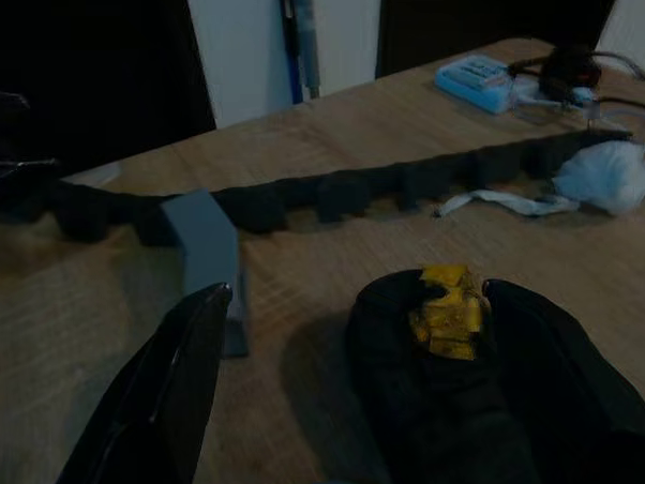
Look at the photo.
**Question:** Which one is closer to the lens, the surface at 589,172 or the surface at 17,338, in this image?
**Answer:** The surface at 17,338

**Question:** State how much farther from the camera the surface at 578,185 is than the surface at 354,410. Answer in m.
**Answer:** 0.083 metres

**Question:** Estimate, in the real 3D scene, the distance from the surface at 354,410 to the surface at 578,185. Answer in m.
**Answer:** 0.216 metres

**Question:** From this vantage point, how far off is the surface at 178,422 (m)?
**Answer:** 0.074 metres

